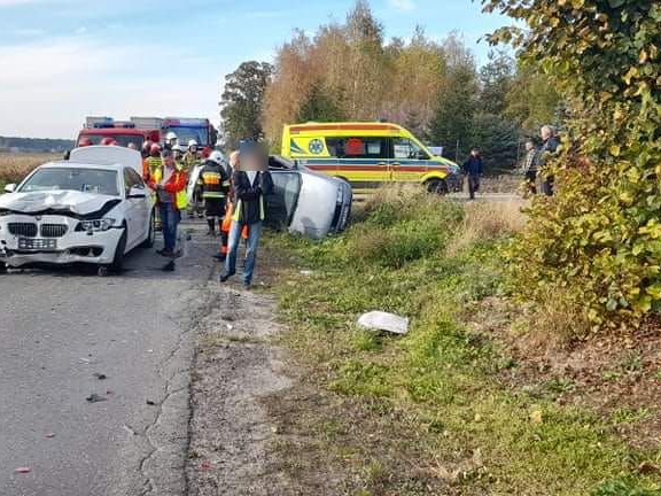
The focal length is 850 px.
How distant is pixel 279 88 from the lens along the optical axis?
52095 mm

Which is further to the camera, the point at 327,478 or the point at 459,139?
the point at 459,139

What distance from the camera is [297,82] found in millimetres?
49173

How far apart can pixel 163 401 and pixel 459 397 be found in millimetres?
1974

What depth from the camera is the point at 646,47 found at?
591 cm

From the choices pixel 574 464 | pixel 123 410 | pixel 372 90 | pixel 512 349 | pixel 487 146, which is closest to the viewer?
pixel 574 464

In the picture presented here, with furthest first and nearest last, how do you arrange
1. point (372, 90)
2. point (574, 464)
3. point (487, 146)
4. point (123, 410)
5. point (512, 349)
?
1. point (372, 90)
2. point (487, 146)
3. point (512, 349)
4. point (123, 410)
5. point (574, 464)

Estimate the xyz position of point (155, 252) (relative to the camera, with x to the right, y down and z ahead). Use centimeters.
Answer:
(-278, 6, 1343)

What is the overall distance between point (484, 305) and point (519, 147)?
31.4m

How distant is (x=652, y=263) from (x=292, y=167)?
12.8 metres

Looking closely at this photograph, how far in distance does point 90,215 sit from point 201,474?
21.3 ft

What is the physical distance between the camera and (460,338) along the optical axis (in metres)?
6.90

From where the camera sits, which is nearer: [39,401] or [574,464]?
[574,464]

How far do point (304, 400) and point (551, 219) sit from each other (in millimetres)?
2367

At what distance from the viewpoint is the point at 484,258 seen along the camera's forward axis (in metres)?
10.3

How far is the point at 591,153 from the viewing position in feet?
21.2

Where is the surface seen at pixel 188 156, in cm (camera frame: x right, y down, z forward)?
(-309, -199, 1847)

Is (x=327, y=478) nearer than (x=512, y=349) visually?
Yes

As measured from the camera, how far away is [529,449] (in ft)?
15.3

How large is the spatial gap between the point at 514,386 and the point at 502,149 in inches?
1386

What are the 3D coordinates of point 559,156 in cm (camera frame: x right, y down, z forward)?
(179, -72, 683)

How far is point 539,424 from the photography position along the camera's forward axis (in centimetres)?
496

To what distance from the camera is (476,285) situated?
8462mm
